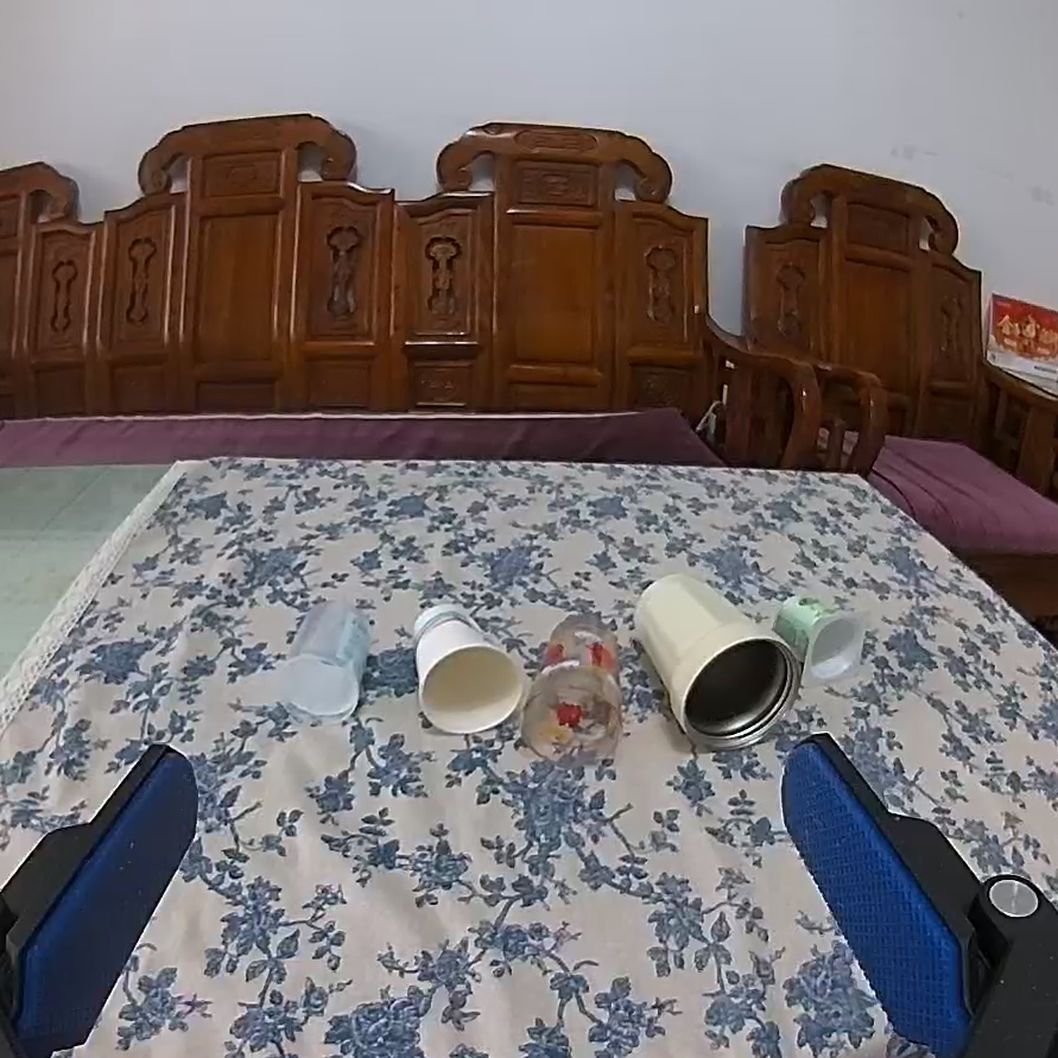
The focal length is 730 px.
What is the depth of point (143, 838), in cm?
9.3
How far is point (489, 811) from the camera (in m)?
0.43
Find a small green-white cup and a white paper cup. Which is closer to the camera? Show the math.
Small green-white cup: pixel (821, 635), depth ~ 54.1 cm
White paper cup: pixel (463, 684), depth ~ 48.4 cm
Compare the depths: 48.4 < 54.1
Closer: white paper cup
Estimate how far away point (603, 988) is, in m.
0.32
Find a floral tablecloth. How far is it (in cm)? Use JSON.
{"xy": [493, 922], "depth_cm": 35.5}
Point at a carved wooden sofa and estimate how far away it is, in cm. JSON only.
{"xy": [373, 304], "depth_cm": 152.6}
